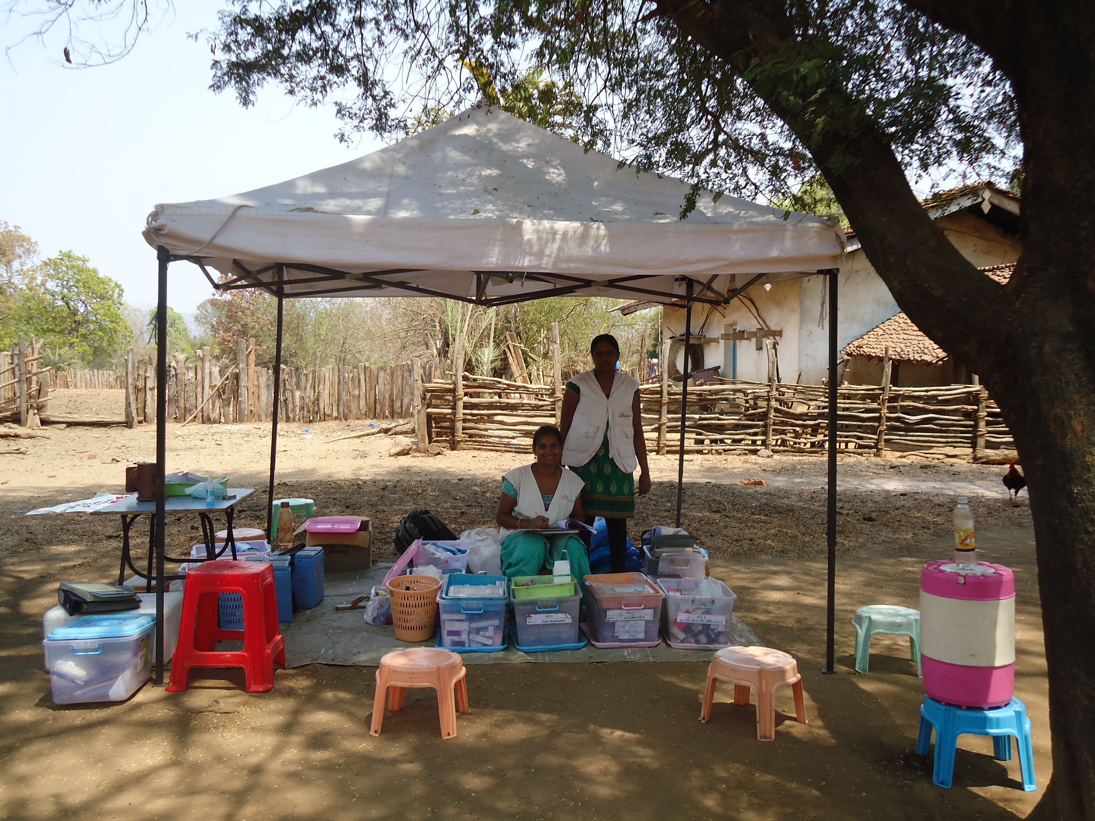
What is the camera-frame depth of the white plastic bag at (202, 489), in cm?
387.5
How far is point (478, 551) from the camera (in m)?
4.22
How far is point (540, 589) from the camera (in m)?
3.75
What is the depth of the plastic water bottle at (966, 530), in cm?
267.6
